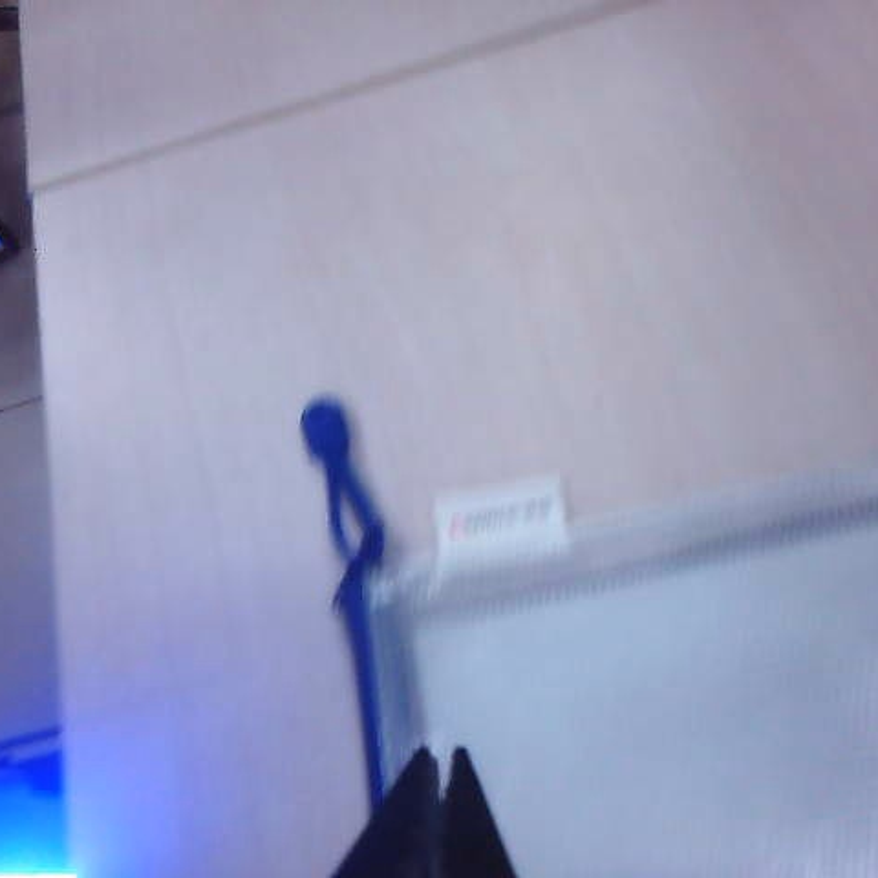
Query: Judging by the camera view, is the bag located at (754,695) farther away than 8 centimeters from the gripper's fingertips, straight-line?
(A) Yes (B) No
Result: (A) Yes
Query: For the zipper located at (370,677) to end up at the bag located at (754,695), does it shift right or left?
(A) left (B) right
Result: (B) right
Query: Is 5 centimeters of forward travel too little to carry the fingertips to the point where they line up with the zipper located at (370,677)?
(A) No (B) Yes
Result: (B) Yes
